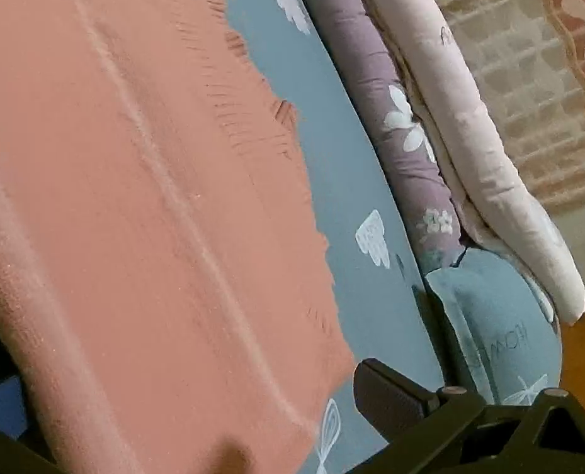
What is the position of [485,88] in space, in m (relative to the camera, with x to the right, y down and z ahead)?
(0.979, -0.727, 2.106)

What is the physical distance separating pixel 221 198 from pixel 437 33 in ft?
2.260

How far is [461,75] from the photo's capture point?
2.494ft

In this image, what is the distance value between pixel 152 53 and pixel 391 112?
0.613 m

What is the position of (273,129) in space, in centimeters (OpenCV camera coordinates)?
(-1.2, -7.8, 33.5)

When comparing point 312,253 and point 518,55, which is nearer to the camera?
point 312,253

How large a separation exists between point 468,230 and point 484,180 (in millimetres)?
98

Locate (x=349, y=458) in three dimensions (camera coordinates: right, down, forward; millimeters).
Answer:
(48, 162, 318)

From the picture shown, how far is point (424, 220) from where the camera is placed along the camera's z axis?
78.0 centimetres

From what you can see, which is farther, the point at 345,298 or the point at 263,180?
the point at 345,298

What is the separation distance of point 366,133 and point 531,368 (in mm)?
483

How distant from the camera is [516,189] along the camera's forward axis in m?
0.774

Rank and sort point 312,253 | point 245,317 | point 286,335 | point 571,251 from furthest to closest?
point 571,251
point 312,253
point 286,335
point 245,317

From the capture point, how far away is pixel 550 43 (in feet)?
6.304

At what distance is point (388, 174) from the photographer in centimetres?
78.6

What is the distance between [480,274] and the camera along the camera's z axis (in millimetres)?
730

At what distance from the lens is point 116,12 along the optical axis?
0.206 metres

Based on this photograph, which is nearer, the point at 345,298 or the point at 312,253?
the point at 312,253

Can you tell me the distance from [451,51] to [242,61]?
0.568 meters

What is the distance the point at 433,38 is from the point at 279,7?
310 mm

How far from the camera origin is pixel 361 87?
30.32 inches

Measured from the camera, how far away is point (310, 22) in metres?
0.745

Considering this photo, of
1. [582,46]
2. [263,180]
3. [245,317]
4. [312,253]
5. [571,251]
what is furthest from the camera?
[571,251]
